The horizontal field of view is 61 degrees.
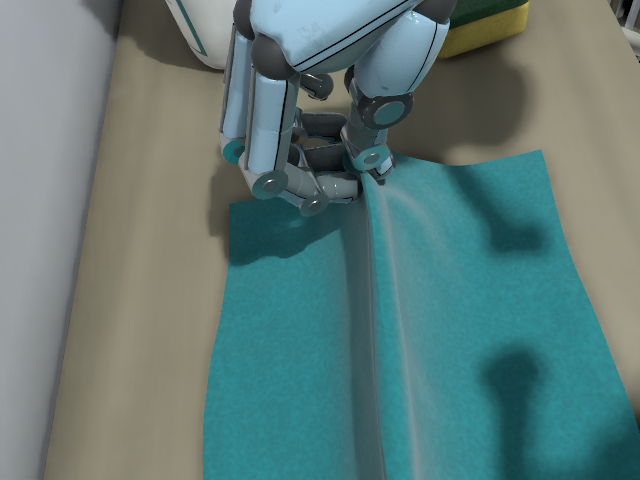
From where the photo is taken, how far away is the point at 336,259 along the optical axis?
30.3 cm

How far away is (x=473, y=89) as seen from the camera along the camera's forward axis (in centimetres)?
35.8

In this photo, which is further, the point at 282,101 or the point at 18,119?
the point at 18,119

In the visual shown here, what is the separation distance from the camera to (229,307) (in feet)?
1.017

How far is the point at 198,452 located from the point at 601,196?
0.256 m

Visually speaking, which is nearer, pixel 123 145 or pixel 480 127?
pixel 480 127

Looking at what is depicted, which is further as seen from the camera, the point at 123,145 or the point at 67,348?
the point at 123,145

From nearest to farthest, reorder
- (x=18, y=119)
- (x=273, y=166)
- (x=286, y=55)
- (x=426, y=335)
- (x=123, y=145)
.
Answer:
(x=286, y=55)
(x=273, y=166)
(x=426, y=335)
(x=18, y=119)
(x=123, y=145)

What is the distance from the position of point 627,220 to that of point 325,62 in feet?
0.656

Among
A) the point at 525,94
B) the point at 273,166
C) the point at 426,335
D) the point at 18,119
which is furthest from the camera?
the point at 525,94

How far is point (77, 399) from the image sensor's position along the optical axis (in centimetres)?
30.8

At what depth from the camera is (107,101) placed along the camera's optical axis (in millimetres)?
425

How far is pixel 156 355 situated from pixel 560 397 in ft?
0.697

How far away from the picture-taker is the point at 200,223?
35.0 cm

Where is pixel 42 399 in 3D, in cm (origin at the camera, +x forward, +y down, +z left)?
(30.5, 8.9, 15.4)

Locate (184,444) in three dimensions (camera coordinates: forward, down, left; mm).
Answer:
(283, 106, 70)

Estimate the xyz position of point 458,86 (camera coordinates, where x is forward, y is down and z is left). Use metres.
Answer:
(0.362, -0.101, -0.091)

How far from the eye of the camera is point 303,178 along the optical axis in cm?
25.1

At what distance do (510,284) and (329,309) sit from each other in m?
0.096

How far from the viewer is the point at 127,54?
1.470 feet

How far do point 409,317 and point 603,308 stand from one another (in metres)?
0.101

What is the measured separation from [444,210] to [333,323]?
0.088 metres

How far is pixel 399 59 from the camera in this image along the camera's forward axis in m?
0.191
